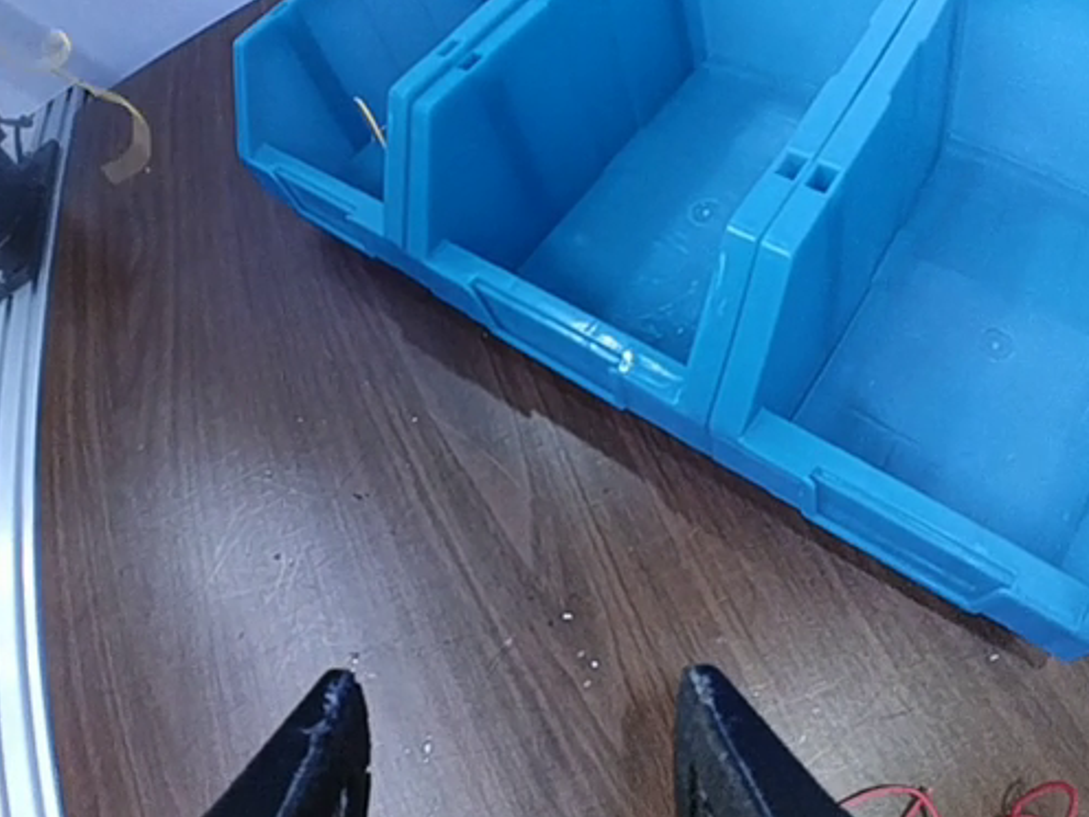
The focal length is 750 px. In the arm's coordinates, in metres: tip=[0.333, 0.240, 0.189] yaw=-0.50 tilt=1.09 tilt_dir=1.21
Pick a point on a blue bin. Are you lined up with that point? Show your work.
Blue bin: pixel (609, 154)
Where the gripper would land if lowered vertically: (650, 760)
Error right in the image ≈ 0.010 m (measured parallel to the ground, though from here the point appears left of the landing spot)
Error up in the image ≈ 0.287 m
Image right, in the arm's axes = (cos(yaw), sin(yaw)) = (cos(-0.50), sin(-0.50)) = (0.878, -0.479)
Image up, in the arm's axes = (-sin(yaw), cos(yaw)) = (0.479, 0.878)
Move = error right × image right + error up × image up = 0.010 × (0.878, -0.479) + 0.287 × (0.479, 0.878) = (0.146, 0.247) m
Target = tip + move = (0.333, 0.240) + (0.146, 0.247) = (0.479, 0.487) m
Length of the move = √(0.146² + 0.247²) = 0.287 m
Lined up (within 0.02 m)? 0.287 ≥ 0.02, so no
